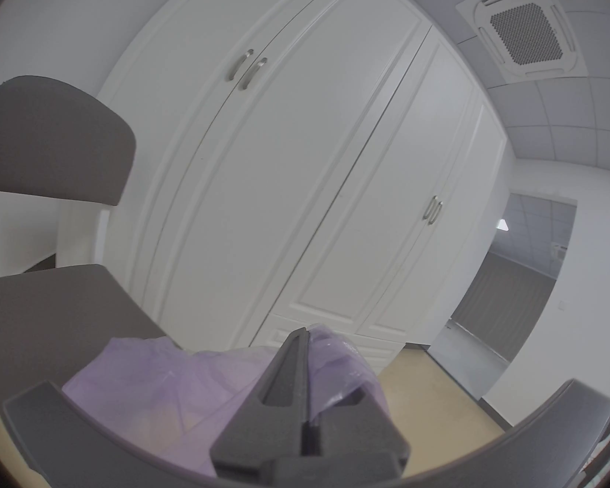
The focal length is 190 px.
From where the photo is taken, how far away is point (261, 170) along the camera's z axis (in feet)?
1.572

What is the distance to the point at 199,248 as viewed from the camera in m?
0.502

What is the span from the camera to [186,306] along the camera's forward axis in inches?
21.45

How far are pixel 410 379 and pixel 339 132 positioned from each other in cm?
194.4

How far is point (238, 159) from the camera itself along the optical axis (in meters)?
0.455

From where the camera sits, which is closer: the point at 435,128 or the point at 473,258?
the point at 435,128

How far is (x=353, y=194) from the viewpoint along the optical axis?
566 mm

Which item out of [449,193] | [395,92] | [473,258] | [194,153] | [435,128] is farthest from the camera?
[473,258]

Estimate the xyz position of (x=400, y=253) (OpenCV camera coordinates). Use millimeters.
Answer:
(370, 40, 693)

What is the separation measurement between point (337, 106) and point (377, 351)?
3.472 feet

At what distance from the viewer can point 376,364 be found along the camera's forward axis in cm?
90.3

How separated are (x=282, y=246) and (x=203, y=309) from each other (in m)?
0.331

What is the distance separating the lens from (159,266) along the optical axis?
485 millimetres

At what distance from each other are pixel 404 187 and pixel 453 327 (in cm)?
551.3

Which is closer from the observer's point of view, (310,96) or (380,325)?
(310,96)

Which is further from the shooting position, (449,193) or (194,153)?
(449,193)

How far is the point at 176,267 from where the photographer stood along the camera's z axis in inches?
19.71

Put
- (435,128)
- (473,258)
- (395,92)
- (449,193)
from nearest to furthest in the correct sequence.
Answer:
1. (395,92)
2. (435,128)
3. (449,193)
4. (473,258)

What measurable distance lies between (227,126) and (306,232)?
36.5cm

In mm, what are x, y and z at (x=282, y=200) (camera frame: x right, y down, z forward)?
(-64, -121, 518)

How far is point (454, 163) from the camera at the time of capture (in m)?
0.633

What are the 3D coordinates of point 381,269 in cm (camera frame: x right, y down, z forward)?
(29.0, 9.7, 69.1)

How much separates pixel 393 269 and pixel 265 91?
0.736m
